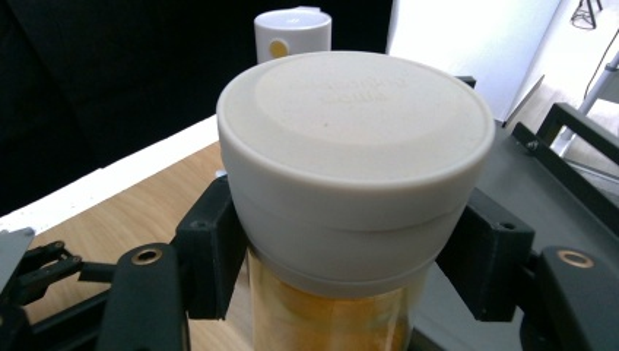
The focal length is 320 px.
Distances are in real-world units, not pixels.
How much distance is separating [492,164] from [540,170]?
4.2cm

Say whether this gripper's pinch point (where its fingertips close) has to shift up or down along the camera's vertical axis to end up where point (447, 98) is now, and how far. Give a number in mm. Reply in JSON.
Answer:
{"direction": "up", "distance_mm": 23}

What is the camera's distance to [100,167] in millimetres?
1064

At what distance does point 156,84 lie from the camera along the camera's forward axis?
1081 mm

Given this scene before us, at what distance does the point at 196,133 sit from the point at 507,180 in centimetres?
112.7

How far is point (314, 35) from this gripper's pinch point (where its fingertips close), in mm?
145

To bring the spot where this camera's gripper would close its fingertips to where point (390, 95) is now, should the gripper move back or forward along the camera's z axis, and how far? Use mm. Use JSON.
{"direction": "back", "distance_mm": 45}

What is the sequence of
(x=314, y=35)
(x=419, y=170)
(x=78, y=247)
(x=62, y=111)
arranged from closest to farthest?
(x=419, y=170) < (x=314, y=35) < (x=78, y=247) < (x=62, y=111)

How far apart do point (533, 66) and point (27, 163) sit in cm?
189.4

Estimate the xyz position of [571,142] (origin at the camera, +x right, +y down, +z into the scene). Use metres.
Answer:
(1.291, -0.162, 1.548)

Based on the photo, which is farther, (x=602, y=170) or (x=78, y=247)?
(x=602, y=170)

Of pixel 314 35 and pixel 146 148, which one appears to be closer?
pixel 314 35

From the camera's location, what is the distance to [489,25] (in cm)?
131.4

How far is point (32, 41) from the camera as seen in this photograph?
80.7cm

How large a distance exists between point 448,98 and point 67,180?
4.076 feet

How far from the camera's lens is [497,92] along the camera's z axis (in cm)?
143.8

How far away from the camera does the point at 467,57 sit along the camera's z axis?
1.435 m

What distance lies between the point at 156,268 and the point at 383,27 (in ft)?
5.100

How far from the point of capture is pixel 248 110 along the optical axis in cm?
6.1

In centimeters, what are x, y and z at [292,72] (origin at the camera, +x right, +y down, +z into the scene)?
(-0.4, -2.4, 7.4)

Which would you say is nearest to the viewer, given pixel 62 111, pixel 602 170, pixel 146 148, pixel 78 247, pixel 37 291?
pixel 37 291

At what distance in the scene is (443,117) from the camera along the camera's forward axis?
62 mm

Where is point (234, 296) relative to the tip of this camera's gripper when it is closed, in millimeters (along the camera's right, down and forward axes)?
(-82, 111, 197)

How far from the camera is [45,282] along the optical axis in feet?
0.861

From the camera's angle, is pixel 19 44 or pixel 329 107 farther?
pixel 19 44

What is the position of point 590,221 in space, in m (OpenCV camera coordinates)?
(0.217, 0.035, 0.243)

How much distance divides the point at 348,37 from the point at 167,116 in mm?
796
